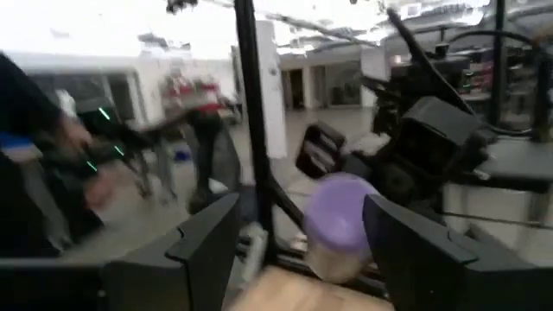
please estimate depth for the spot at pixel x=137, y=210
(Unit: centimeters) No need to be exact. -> 331
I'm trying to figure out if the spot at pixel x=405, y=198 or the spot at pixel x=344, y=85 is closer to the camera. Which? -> spot at pixel x=405, y=198
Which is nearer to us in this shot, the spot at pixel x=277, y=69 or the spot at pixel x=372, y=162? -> spot at pixel x=372, y=162
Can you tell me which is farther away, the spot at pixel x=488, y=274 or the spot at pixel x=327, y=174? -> spot at pixel x=327, y=174
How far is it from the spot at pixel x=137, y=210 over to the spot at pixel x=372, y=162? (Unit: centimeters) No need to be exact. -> 358
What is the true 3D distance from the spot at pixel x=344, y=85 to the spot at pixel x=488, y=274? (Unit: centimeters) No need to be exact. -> 591
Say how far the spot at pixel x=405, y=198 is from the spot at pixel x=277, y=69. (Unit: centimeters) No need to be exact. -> 437
